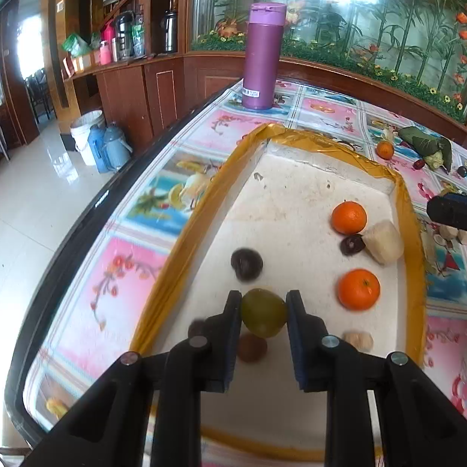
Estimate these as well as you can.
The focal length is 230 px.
**The pale fruit chunk is not as close as the green grape near (264, 313) to which side edge of the photo, left or right?
A) left B) right**
A

**Want the white foam tray near (314, 189) closer to the image centre? Push it from which side, right or left?
A) right B) left**
A

**Suppose a light puff of air blows the dark date slightly toward the camera's right. Do the dark date and the purple flask end up further apart or closer together?
A) further apart B) closer together**
A

**With image rows numbered from the top starting at zero, is the row number of the purple flask larger than that of the pale fruit chunk?
A) yes B) no**
B

**Which way do you tap the dark plum, left or right in this view, to close the gap between it and the dark date?
A) right B) left**
A

**If the column index for the green grape near (264, 313) were accidentally copied from the pale fruit chunk, would it be too large or too small, with columns numbered left to right?
A) too small B) too large**
B

